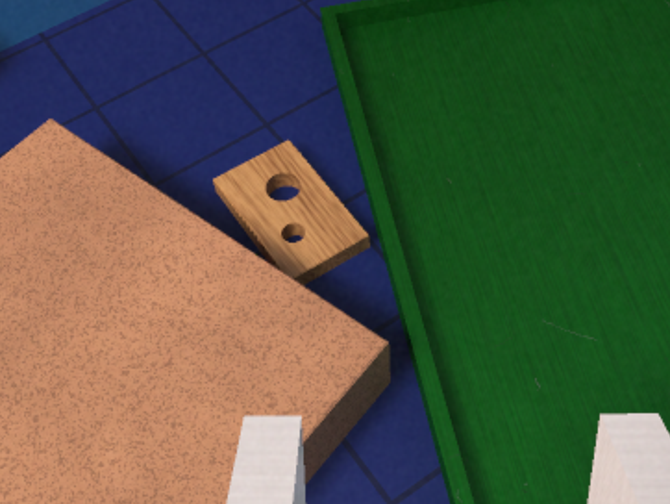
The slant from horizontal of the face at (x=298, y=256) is 0°.
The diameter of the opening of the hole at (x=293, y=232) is 1.0 centimetres.
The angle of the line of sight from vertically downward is 35°.
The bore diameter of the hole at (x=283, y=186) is 1.5 centimetres.
